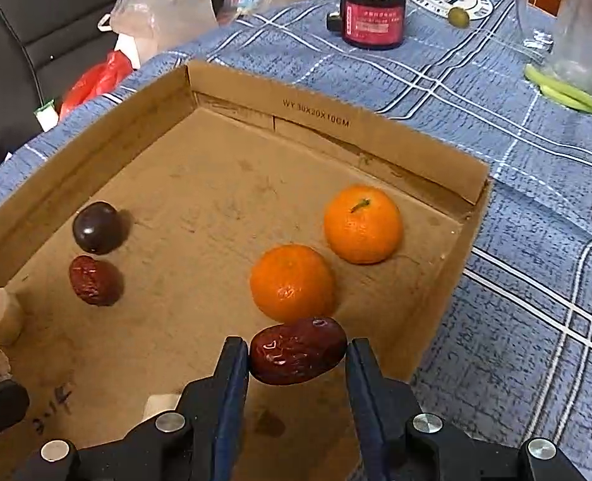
Q: Please compare the red jujube at 297,350 and the oranges at 292,282 and say which is nearer to the camera.
A: The red jujube.
Q: Which of these is closer to the viewer: the spot at 124,121 or the spot at 221,54?
A: The spot at 124,121.
Q: How much further from the camera does the spot at 573,41 appear to be than the spot at 127,219? Roughly is fine.
A: ~33 mm.
Q: How far away does the spot at 190,358 sit from the point where this was shot? Roughly is fine.
A: ~155 mm.
Q: From where this photo was taken, how far away is the spot at 335,394? Roughly is fine.
A: ~145 mm.
Q: Tell me the distance between the oranges at 292,282 and the red jujube at 297,350. Roughly is fine.
A: ~38 mm.
Q: From the camera, how far is the spot at 96,60? Roughly is fine.
A: ~802 mm.
